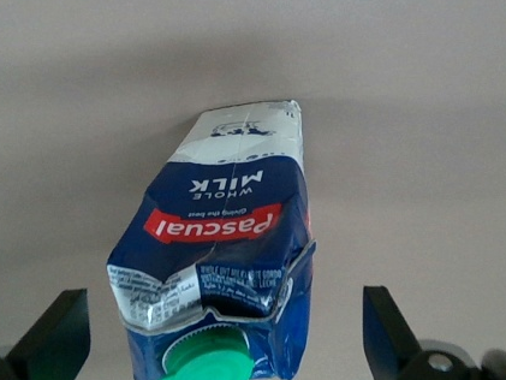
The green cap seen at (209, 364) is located 2.6 cm from the end effector's fingertips.
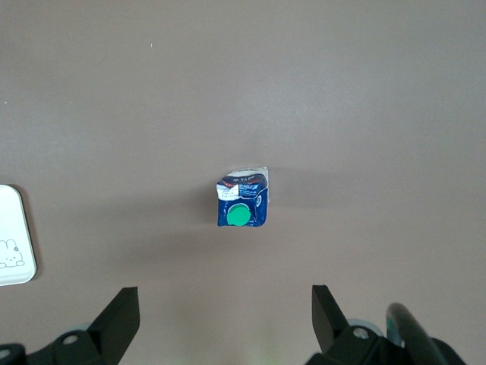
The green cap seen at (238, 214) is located 26.1 cm from the end effector's fingertips.
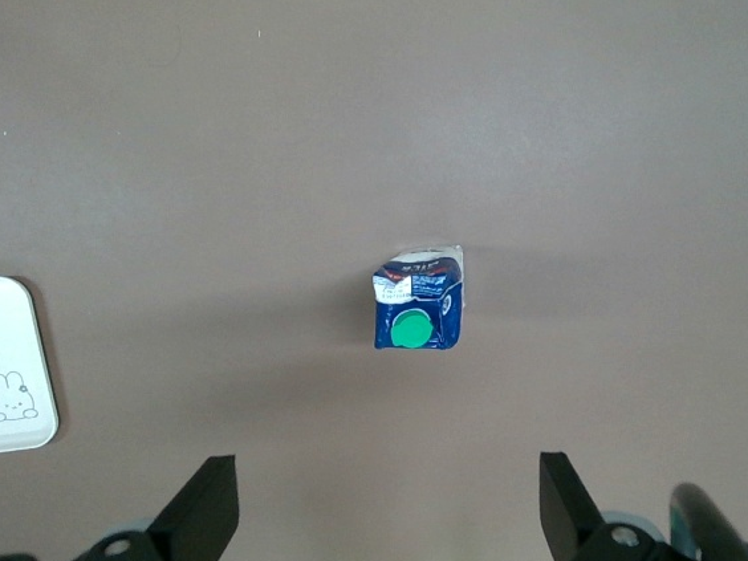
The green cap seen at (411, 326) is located 26.1 cm from the end effector's fingertips.
